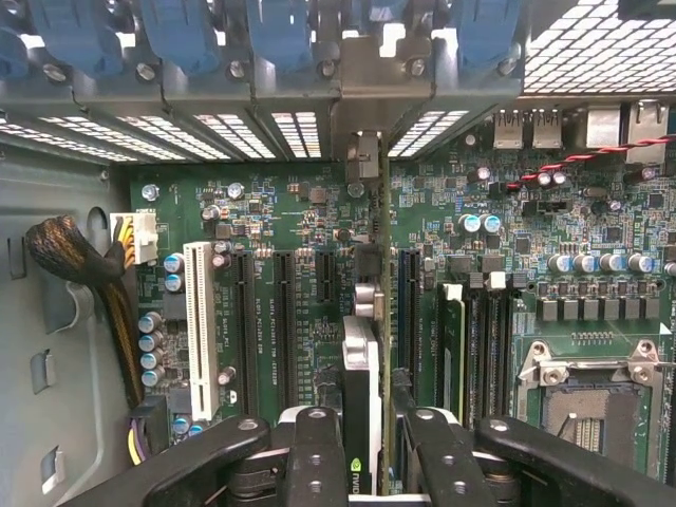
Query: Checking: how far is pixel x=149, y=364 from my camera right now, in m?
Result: 0.204
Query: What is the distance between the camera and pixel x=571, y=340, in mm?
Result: 212
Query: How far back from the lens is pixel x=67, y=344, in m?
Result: 0.166
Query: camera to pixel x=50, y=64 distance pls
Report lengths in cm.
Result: 9.0
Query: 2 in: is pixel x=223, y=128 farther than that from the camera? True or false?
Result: true
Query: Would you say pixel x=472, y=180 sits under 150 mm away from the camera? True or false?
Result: false
